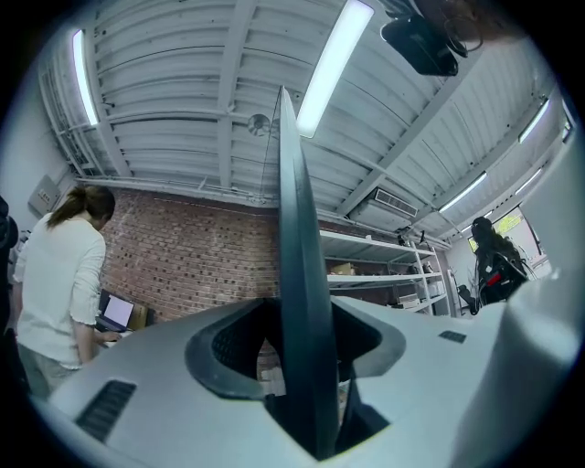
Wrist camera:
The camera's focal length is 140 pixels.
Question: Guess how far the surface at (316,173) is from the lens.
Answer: 186 centimetres

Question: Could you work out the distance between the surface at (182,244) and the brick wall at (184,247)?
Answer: 5 centimetres

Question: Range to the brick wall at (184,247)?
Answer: 136 centimetres

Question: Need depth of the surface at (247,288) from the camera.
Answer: 141 centimetres

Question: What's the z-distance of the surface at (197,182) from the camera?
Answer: 182 centimetres

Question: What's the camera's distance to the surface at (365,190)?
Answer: 186 centimetres

